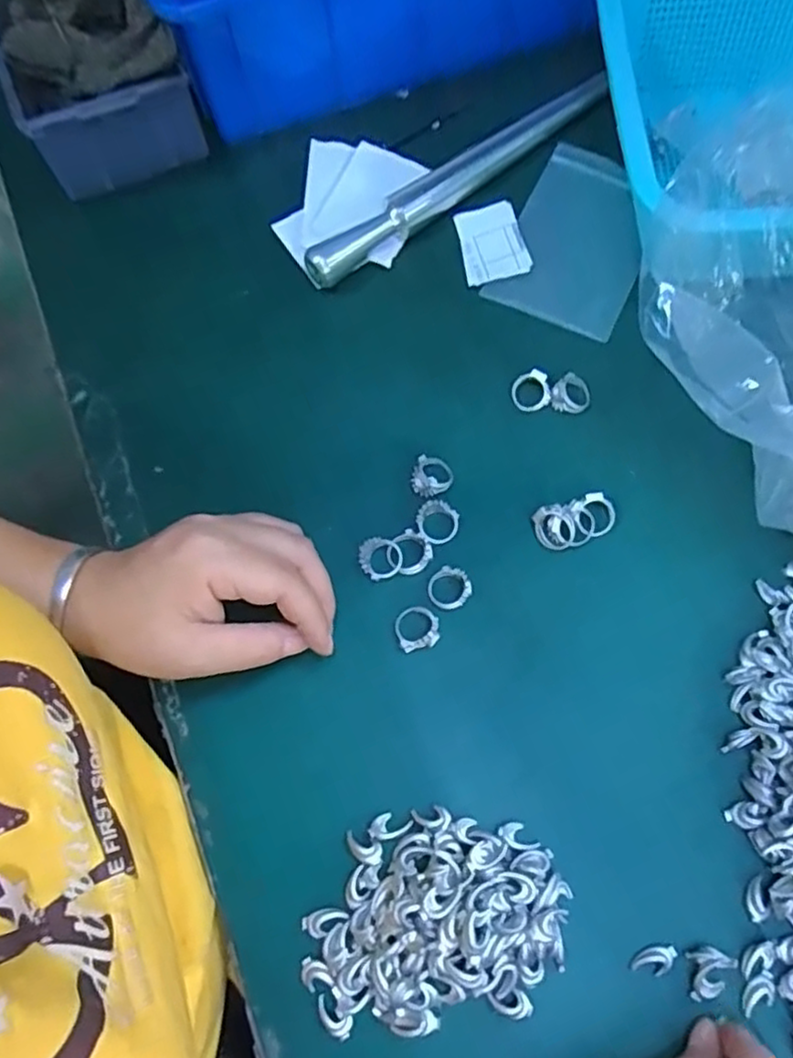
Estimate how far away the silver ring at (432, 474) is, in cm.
36.2
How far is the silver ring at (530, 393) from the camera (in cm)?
37.3
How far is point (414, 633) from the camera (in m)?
0.337
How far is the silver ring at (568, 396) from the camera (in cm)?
37.4
